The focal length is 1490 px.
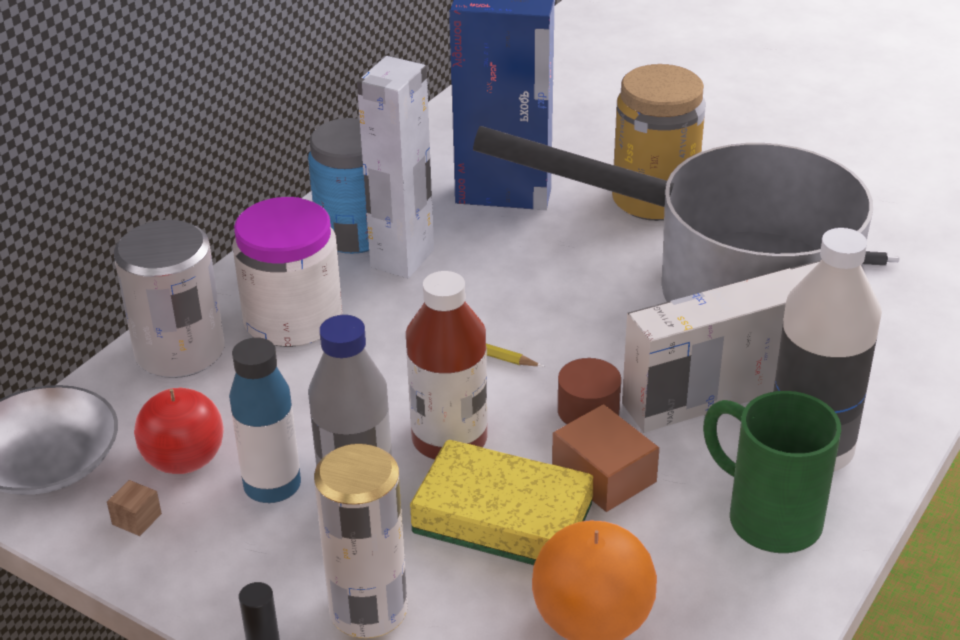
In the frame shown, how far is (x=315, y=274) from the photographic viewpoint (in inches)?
47.12

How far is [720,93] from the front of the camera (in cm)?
155.8

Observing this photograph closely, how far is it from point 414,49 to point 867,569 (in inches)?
35.29

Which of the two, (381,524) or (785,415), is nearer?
(381,524)

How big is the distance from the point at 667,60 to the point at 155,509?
81.1cm

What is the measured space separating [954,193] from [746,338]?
39.1 centimetres

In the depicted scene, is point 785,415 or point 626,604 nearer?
point 626,604

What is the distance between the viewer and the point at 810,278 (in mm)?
1040

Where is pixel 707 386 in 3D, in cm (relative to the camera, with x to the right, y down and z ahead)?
(17.5, 5.1, 114.5)

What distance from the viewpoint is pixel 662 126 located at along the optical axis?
1.306 meters

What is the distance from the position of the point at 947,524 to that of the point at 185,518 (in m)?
1.549

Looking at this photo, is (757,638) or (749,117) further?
(749,117)

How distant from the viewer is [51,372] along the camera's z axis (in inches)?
53.65

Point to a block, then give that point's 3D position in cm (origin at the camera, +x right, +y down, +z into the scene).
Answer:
[134, 507], at (-24.5, 13.3, 105.8)

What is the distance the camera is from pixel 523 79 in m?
1.309

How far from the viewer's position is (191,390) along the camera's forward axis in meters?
1.111

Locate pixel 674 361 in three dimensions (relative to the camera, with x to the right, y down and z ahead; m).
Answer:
(0.145, 0.031, 1.114)

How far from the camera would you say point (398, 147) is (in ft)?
4.027

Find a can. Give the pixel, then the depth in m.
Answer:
(362, 539), 0.931 m
